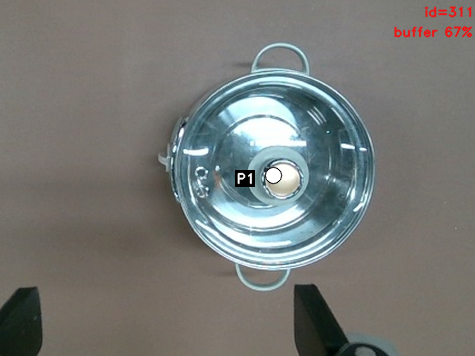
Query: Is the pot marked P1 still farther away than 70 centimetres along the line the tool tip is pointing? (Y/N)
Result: N
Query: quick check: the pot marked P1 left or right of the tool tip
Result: Right
